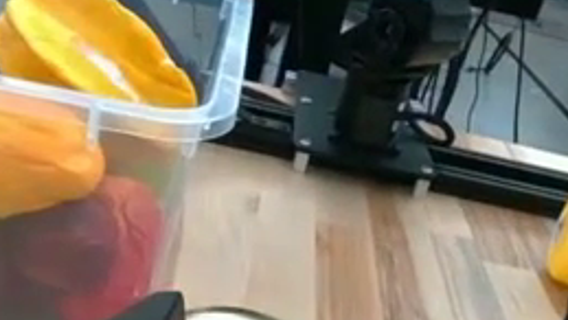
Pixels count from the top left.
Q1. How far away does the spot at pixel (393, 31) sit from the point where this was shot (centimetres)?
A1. 56.4 cm

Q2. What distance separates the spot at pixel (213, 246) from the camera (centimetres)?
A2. 47.1 cm

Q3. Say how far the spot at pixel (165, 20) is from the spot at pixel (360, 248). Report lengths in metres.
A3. 0.208 m

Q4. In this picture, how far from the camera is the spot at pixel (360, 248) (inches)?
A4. 20.1 in

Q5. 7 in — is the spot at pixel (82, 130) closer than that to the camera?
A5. no

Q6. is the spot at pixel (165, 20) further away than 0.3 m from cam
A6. yes

